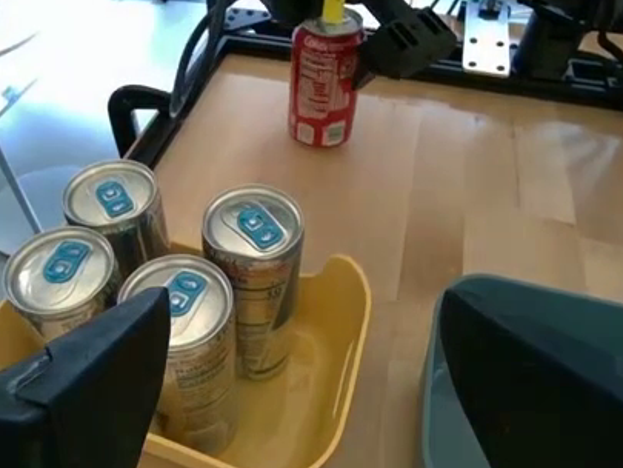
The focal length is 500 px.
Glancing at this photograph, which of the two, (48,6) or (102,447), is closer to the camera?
(102,447)

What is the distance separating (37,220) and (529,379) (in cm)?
171.6

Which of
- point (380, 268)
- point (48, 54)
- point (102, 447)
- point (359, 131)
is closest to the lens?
point (102, 447)

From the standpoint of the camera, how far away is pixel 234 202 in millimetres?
263

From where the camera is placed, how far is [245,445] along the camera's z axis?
0.311 metres

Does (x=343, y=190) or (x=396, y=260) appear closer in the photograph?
(x=396, y=260)

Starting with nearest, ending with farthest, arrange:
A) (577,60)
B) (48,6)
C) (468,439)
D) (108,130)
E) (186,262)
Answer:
(186,262), (468,439), (577,60), (108,130), (48,6)

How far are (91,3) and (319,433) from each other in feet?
9.752

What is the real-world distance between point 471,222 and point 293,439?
24.9 cm

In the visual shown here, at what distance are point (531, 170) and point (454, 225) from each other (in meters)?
0.117

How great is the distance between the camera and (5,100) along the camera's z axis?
2002mm

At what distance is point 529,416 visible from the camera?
0.263 ft

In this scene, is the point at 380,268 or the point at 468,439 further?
the point at 380,268

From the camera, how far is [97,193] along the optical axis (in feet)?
0.852

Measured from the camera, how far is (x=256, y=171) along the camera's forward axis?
1.579 feet

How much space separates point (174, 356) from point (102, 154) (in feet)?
5.902

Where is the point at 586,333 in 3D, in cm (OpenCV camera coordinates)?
(16.7, 6.1, 33.0)

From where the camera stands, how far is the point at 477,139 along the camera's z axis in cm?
53.5

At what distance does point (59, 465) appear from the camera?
5.8 cm

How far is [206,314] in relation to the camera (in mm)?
222

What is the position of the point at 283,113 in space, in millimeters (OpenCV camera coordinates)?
(-32, -132, 544)

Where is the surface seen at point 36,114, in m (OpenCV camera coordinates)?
(-1.161, -0.504, 1.952)

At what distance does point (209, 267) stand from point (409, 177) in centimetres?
29.6
